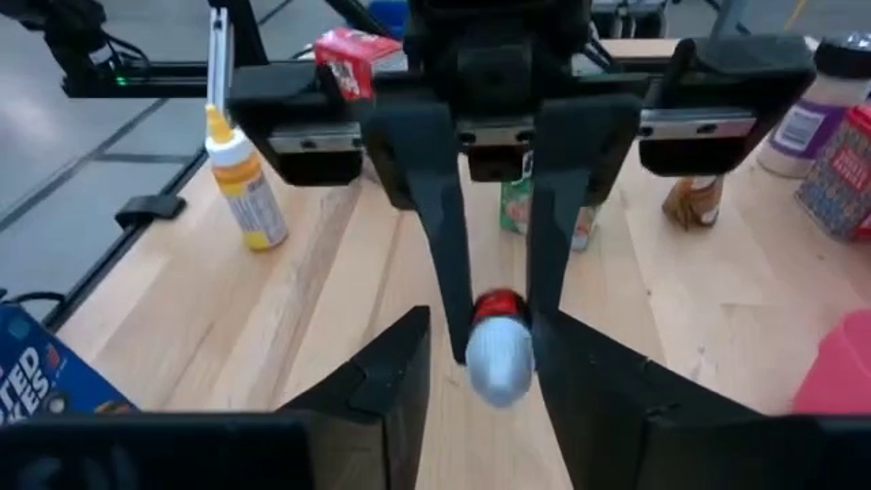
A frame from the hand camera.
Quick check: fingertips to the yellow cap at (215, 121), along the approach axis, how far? The yellow cap at (215, 121) lies ahead of the gripper tips, along the gripper axis, by 215 mm.
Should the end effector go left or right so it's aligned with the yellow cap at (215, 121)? The yellow cap at (215, 121) lies to the gripper's left.
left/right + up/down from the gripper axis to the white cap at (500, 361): The in-plane displacement between the gripper axis and the white cap at (500, 361) amounts to 5 mm to the right and 11 mm down.
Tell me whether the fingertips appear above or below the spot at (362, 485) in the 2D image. In the 2D image, the fingertips are above the spot at (362, 485).
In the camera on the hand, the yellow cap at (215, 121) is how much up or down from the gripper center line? The gripper's vertical error to the yellow cap at (215, 121), expressed in its own frame, is 32 mm up.
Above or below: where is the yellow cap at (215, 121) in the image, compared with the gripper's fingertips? The yellow cap at (215, 121) appears above the gripper's fingertips in the image.
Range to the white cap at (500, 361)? The estimated depth of the white cap at (500, 361) from the camera is 112 mm.
